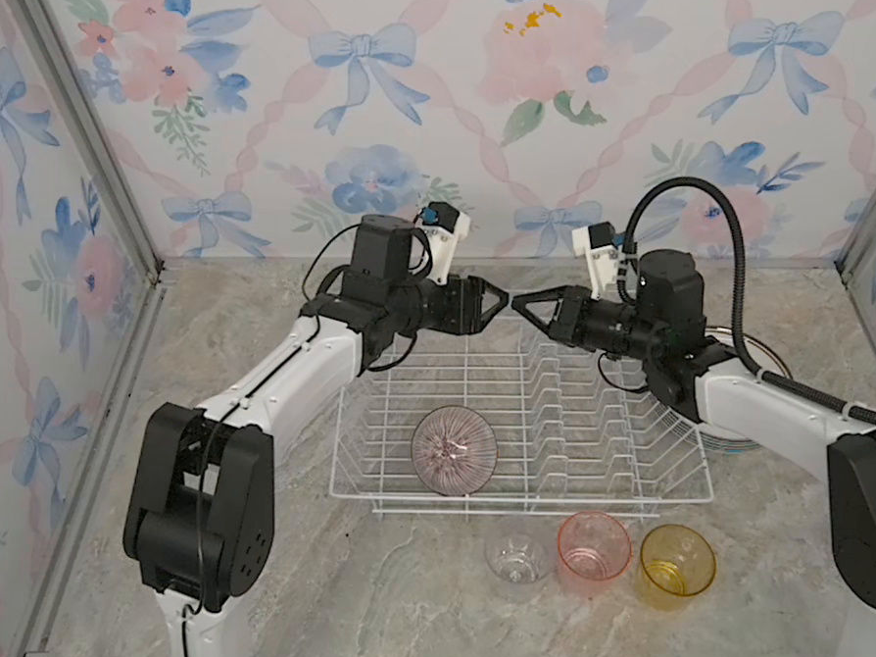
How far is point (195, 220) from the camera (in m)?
1.204
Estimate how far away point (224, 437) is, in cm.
51.6
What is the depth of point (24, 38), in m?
0.917
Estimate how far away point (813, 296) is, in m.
1.191
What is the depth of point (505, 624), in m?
0.861
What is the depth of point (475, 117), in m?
1.059
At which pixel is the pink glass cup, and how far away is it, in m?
(592, 555), 0.906 m
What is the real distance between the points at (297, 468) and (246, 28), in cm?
58.4
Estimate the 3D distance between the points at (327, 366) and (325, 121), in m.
0.549
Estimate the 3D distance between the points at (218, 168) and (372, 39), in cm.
32.7
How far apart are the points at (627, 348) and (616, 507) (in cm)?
25.6
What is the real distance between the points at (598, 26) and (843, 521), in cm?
68.8
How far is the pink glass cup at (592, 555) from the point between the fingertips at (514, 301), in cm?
32.8
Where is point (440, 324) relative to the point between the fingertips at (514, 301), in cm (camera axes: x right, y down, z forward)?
-9.0, 2.8, -4.9
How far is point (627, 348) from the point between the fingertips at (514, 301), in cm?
15.6
